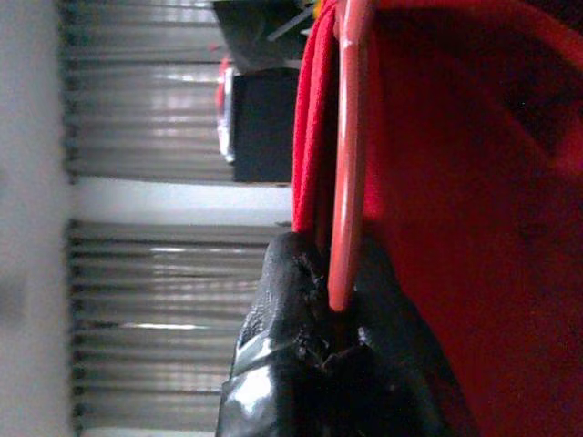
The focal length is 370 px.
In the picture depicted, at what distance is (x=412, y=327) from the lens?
0.060 m

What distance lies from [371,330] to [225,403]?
2.6 centimetres

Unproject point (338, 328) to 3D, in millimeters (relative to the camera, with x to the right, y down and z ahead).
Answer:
(8, 19, 62)

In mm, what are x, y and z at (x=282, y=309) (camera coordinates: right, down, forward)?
(-2, 16, 61)

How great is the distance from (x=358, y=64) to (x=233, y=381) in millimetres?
55

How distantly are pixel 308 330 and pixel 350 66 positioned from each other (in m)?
0.043

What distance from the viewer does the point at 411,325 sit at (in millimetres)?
60

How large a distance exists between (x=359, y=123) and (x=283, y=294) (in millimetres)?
31

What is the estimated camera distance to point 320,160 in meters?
0.086

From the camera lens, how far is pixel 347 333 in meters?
0.062

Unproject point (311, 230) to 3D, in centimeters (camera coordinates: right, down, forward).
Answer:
(0.4, 0.4, 8.5)

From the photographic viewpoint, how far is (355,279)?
0.063m

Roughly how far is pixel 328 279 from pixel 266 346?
0.016 meters

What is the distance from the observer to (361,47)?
0.060 m

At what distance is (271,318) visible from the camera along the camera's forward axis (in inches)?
2.38

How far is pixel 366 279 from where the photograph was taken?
67 mm

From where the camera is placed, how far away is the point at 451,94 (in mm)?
123
